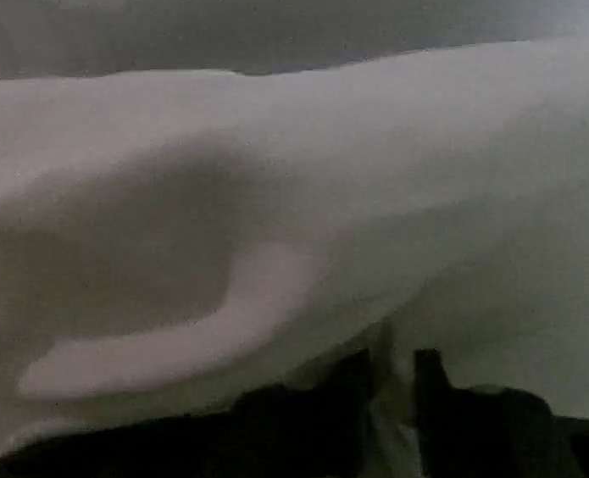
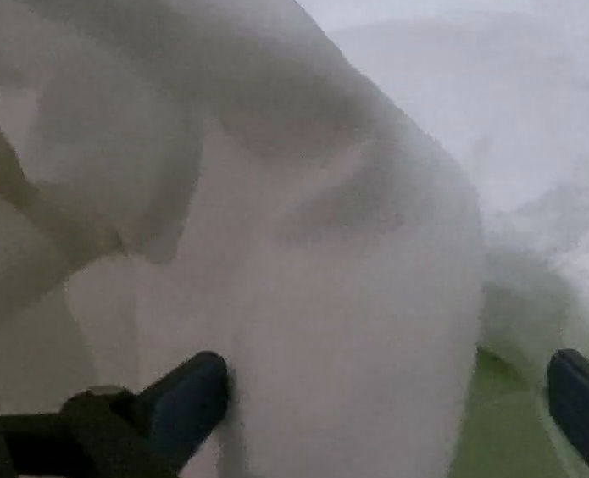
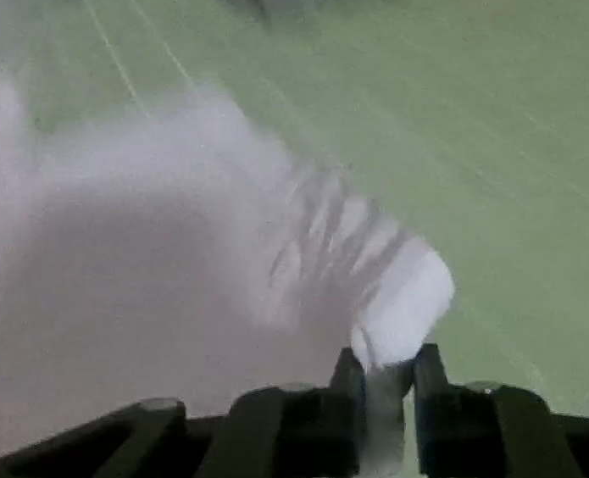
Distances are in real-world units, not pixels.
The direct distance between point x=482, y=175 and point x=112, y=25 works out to 35.8 cm.
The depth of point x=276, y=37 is 44.1 cm.
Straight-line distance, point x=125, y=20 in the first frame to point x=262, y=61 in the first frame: 5.3 cm.
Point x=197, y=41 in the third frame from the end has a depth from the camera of 21.8 cm.
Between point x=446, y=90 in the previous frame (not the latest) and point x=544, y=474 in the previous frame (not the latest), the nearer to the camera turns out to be point x=544, y=474 in the previous frame (not the latest).
